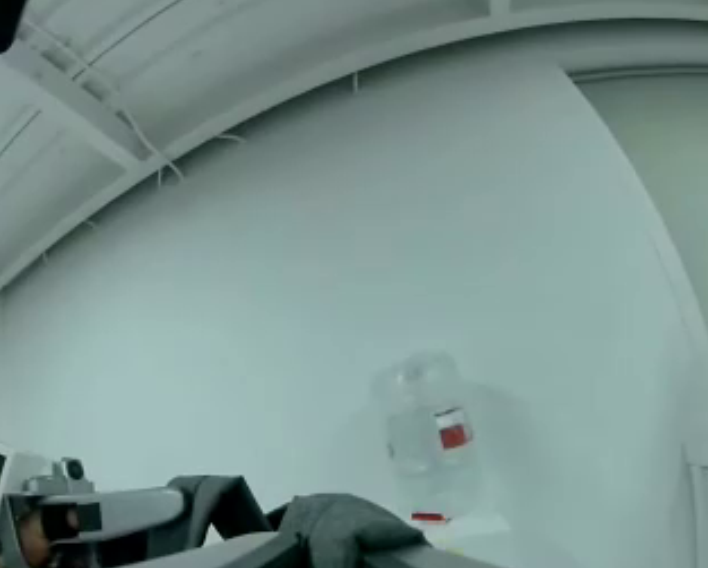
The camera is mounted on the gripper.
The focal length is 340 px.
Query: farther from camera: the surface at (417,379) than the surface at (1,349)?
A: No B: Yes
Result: A
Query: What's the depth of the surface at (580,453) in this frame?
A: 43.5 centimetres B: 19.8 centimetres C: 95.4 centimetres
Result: C
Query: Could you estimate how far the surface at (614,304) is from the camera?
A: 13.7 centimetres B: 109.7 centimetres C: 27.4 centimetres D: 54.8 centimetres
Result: B
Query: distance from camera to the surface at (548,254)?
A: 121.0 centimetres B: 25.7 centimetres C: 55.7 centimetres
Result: A
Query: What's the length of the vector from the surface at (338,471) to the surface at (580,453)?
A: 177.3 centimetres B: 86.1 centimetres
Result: B
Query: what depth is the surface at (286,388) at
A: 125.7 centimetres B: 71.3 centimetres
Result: A
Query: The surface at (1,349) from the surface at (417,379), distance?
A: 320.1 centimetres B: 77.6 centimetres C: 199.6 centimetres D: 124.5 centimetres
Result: A
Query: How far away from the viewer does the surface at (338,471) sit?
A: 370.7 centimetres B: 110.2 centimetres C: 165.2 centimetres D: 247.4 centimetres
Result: B
